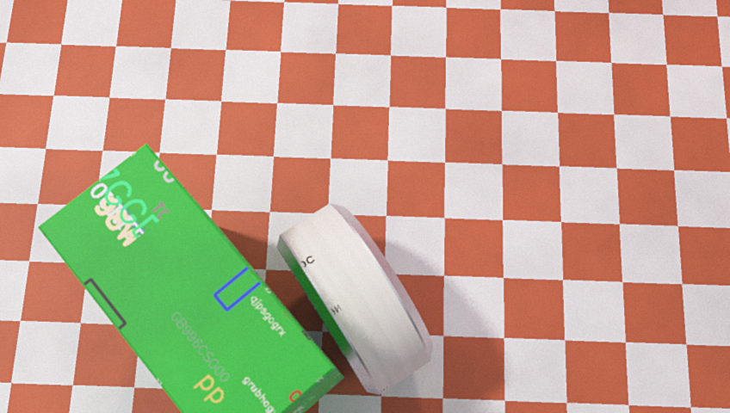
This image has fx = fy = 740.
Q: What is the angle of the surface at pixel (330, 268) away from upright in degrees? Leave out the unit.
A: 74
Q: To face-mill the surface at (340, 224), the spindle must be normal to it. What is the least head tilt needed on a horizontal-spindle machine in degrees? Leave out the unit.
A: 53
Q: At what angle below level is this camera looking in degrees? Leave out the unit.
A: 76
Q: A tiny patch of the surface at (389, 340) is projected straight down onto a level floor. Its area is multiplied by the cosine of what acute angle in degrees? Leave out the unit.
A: 39
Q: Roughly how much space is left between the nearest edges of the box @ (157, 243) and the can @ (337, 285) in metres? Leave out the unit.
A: 0.005
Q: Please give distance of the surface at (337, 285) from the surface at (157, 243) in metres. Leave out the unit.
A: 0.078
